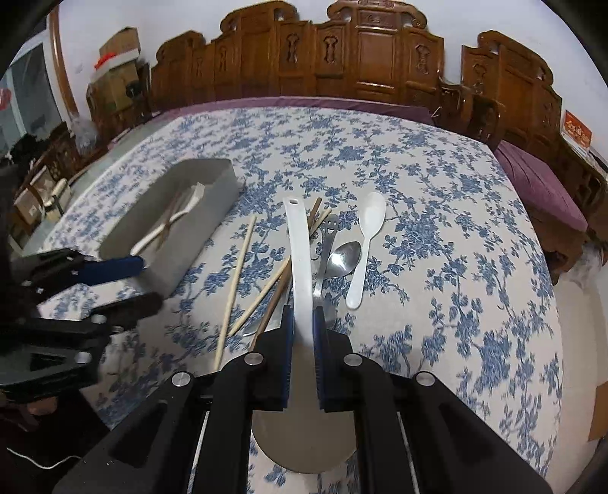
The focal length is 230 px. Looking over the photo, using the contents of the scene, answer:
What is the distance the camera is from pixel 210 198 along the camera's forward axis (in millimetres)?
265

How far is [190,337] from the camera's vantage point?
202 mm

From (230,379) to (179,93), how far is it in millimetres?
1986

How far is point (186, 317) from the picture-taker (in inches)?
8.48

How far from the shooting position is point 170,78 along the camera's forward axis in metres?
1.206

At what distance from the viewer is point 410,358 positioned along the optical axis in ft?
0.581

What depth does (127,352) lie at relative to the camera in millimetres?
189

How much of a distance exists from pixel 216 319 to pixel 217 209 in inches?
5.62

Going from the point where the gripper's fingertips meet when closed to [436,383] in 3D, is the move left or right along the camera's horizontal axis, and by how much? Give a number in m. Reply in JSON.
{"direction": "right", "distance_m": 0.044}

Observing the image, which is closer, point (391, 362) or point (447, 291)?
point (391, 362)

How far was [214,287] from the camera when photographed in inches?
9.34

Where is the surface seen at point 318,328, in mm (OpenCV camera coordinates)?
(7, 33, 103)

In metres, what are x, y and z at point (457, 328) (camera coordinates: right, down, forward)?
(0.153, 0.071, 0.187)

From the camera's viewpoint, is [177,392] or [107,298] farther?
[107,298]

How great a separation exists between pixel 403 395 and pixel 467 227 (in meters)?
0.294

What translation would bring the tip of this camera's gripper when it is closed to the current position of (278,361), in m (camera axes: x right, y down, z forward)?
(-0.010, 0.003, -0.047)

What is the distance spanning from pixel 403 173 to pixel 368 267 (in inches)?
8.26

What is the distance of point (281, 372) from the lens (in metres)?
0.076

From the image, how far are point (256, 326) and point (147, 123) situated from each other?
6.016ft

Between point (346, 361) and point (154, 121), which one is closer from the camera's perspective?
point (346, 361)

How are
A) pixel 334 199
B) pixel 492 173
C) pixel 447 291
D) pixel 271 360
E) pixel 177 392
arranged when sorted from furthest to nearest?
pixel 492 173
pixel 334 199
pixel 447 291
pixel 271 360
pixel 177 392

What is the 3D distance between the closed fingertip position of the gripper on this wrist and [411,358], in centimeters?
11.9

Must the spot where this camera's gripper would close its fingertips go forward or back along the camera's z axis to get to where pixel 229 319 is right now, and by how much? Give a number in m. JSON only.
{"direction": "forward", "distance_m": 0.084}

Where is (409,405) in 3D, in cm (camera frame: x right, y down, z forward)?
(3.6, 5.0, 6.1)

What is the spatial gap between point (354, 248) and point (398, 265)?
0.054 m

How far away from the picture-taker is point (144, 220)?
289 mm

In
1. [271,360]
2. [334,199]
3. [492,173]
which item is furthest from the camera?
[492,173]
